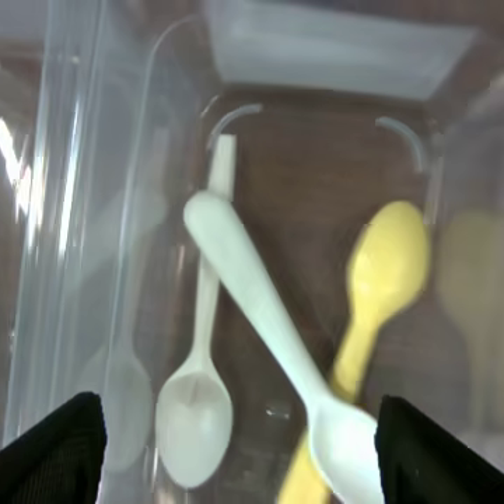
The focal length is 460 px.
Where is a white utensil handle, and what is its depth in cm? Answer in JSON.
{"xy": [213, 224], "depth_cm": 19.9}
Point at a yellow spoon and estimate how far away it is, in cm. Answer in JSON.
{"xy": [391, 252], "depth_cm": 19.4}
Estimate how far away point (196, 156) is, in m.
0.219
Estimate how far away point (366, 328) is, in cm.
19.9
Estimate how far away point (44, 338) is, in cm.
23.0
